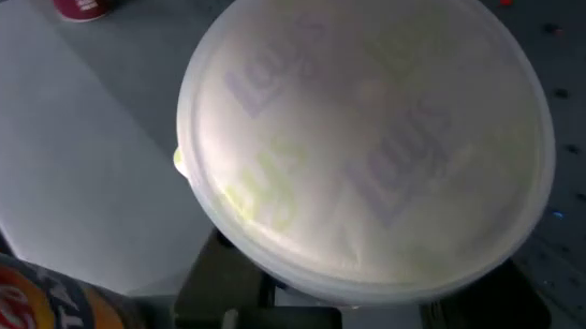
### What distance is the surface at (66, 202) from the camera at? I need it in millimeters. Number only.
301

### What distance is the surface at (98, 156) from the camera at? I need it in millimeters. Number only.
324

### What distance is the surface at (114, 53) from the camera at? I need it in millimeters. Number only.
393

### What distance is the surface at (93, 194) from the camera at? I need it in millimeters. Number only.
304

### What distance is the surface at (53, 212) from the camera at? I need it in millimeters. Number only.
296

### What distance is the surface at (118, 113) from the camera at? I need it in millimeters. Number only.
350

